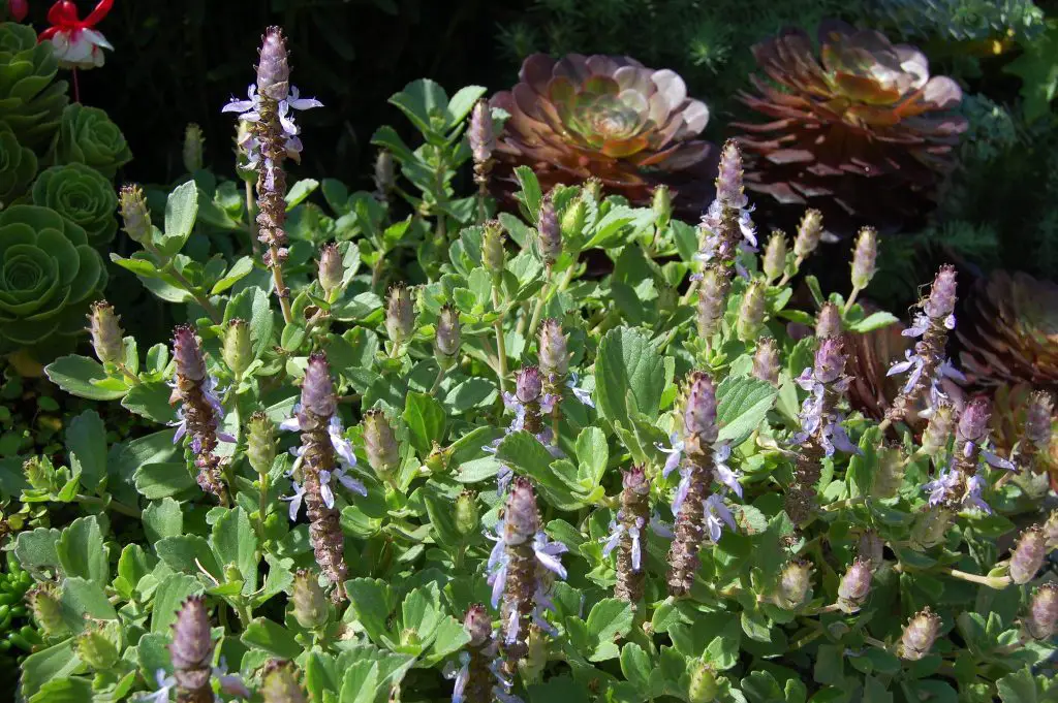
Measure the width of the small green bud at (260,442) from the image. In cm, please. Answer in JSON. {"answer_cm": 1.8}
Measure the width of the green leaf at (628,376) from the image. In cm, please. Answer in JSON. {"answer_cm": 4.5}
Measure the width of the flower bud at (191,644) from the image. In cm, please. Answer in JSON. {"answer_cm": 2.4}
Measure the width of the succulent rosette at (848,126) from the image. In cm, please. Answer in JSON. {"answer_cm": 17.8}
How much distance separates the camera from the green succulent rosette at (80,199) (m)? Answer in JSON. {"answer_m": 1.404}
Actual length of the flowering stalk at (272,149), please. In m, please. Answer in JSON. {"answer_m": 0.209}
